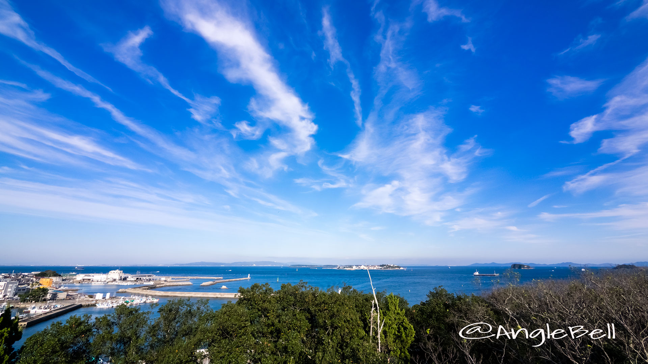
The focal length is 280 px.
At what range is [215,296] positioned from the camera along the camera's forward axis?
77250 millimetres

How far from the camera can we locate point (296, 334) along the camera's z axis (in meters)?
16.8

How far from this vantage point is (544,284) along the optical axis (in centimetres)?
2841

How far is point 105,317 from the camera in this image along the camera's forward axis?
17531mm

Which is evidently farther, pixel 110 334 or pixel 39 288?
pixel 39 288

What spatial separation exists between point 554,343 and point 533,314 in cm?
440

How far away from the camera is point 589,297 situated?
65.4ft

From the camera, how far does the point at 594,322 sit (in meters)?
14.8

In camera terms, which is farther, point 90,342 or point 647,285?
point 647,285

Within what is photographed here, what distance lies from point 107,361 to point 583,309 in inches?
1132

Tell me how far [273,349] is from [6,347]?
14.6 meters

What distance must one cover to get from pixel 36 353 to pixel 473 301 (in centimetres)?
3148

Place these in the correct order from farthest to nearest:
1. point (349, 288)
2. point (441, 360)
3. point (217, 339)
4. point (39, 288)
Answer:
point (39, 288), point (349, 288), point (441, 360), point (217, 339)

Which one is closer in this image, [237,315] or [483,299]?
[237,315]

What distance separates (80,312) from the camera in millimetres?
56250

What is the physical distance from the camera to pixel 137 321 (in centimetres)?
1898

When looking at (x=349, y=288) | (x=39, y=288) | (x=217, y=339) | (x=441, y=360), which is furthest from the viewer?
(x=39, y=288)

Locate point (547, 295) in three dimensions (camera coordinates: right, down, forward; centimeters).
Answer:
(1638, 832, 2019)

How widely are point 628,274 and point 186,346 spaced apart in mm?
56020

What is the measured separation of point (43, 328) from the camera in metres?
43.7

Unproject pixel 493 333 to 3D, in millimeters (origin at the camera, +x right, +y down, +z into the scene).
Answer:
(12257, 10940, 19922)

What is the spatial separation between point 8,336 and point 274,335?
14813mm

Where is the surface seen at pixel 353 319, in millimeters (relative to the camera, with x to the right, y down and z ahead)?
(2004, 9309, 18703)
